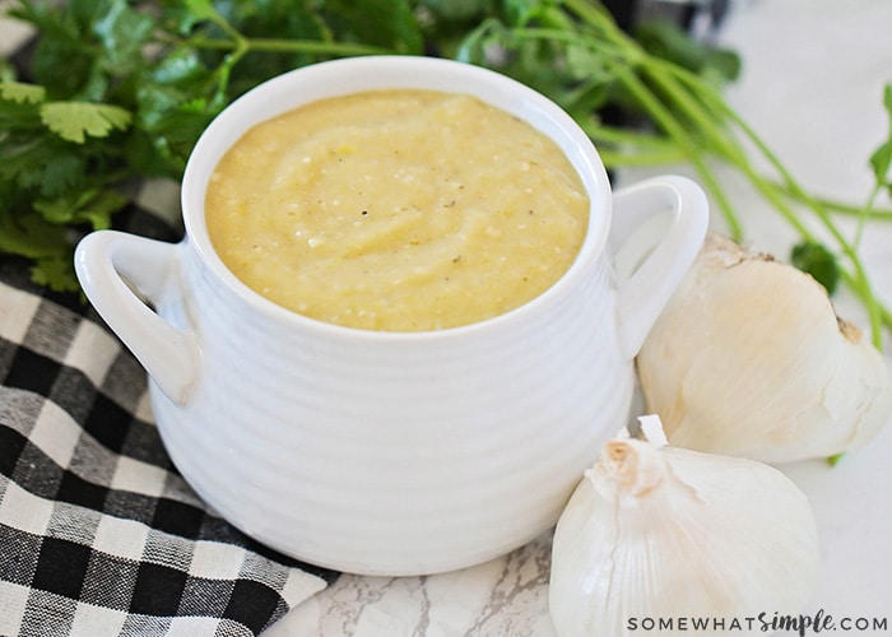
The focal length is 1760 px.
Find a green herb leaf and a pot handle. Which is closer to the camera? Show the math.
Green herb leaf: pixel (83, 120), depth ≈ 47.7 cm
Pot handle: pixel (663, 255), depth ≈ 42.8 cm
Comparison: 42.8 < 47.7
Answer: pot handle
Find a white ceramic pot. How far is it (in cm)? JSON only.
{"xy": [391, 394], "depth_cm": 39.6}
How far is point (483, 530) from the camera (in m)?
0.42
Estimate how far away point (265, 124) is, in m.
0.45
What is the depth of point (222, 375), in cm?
41.3
